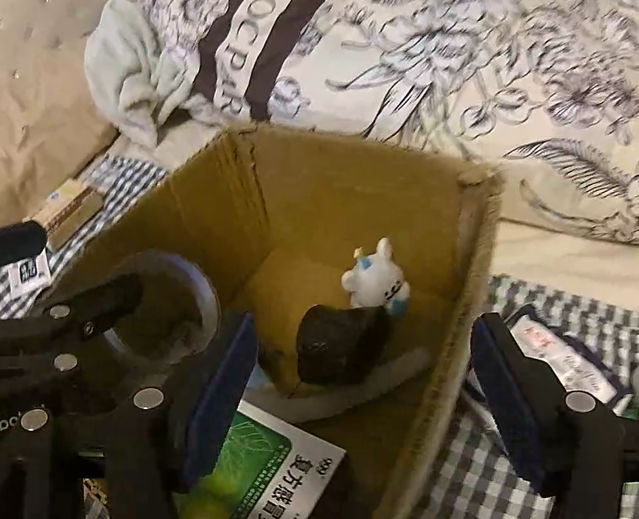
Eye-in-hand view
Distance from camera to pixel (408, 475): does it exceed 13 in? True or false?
false
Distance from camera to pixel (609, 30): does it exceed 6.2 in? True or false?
true
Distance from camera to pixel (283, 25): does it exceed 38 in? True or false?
false
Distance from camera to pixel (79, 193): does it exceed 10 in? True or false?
true
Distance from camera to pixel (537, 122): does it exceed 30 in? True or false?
false
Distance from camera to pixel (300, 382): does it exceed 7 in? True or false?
true
